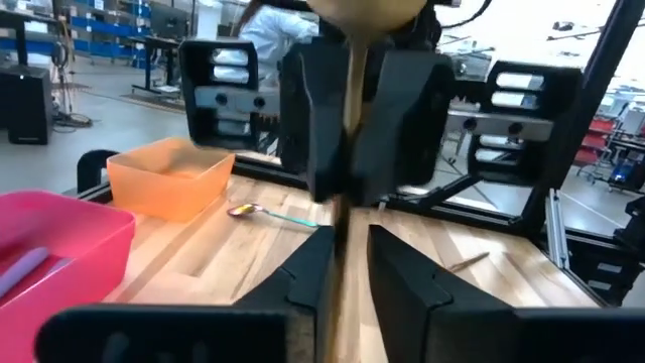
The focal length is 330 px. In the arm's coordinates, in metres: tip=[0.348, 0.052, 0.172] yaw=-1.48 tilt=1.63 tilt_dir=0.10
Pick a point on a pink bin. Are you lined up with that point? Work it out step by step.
Pink bin: at (84, 230)
Spot straight below the gripper: (354, 241)
Offset right in the image ≈ -0.236 m
Offset up in the image ≈ 0.204 m
Image right, in the arm's axes = (cos(yaw), sin(yaw)) = (cos(-1.48), sin(-1.48)) = (0.091, -0.996)
Image up, in the arm's axes = (-sin(yaw), cos(yaw)) = (0.996, 0.091)
Move = offset right · image right + offset up · image up = -0.236 · (0.091, -0.996) + 0.204 · (0.996, 0.091) = (0.182, 0.254) m
New position = tip + move = (0.348, 0.052) + (0.182, 0.254) = (0.530, 0.306) m
Length of the move = √(0.182² + 0.254²) = 0.312 m
Lined up (within 0.02 m)? 0.312 ≥ 0.02, so no
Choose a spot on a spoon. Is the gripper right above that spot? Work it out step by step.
Spoon: at (247, 208)
Spot straight below the gripper: (354, 241)
Offset right in the image ≈ -0.104 m
Offset up in the image ≈ 0.379 m
Image right, in the arm's axes = (cos(yaw), sin(yaw)) = (cos(-1.48), sin(-1.48)) = (0.091, -0.996)
Image up, in the arm's axes = (-sin(yaw), cos(yaw)) = (0.996, 0.091)
Move = offset right · image right + offset up · image up = -0.104 · (0.091, -0.996) + 0.379 · (0.996, 0.091) = (0.368, 0.138) m
New position = tip + move = (0.348, 0.052) + (0.368, 0.138) = (0.716, 0.190) m
Length of the move = √(0.368² + 0.138²) = 0.393 m
Lined up (within 0.02 m)? 0.393 ≥ 0.02, so no
